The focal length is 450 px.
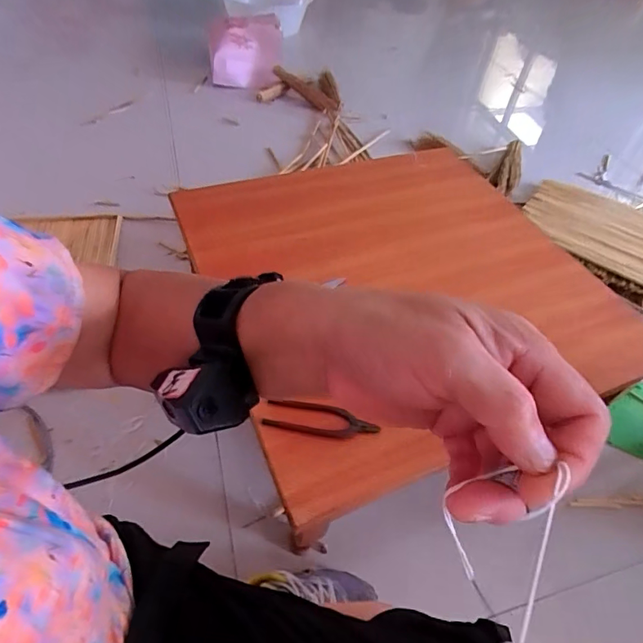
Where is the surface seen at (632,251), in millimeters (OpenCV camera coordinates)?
(845, -190, 1216)

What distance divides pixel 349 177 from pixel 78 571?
93.8 cm

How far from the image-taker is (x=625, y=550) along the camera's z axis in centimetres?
75.8

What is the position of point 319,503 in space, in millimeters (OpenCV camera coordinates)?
(-2, 218, 537)

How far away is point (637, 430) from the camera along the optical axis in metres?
0.889

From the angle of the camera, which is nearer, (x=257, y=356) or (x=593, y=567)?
(x=257, y=356)

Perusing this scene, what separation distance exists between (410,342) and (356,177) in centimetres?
93.1

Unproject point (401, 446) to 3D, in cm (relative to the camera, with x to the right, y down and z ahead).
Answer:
(10.4, 16.3, 58.4)

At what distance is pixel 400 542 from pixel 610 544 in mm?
373

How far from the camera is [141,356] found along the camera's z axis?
308 mm

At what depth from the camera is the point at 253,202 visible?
1.012 metres

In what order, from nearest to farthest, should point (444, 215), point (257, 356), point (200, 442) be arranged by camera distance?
point (257, 356), point (200, 442), point (444, 215)

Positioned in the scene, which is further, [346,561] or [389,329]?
[346,561]

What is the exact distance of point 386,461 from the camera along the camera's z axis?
1.884ft

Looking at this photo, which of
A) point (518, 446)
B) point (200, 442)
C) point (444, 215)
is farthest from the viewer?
point (444, 215)

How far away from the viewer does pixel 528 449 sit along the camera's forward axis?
15.6cm

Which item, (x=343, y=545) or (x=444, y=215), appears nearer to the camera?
(x=343, y=545)

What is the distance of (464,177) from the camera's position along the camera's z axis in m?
1.084

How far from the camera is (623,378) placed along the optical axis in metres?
0.709

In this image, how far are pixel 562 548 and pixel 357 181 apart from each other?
815 millimetres

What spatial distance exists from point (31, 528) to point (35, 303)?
0.116 m

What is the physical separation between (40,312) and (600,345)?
814mm

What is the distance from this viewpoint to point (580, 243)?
1.251m
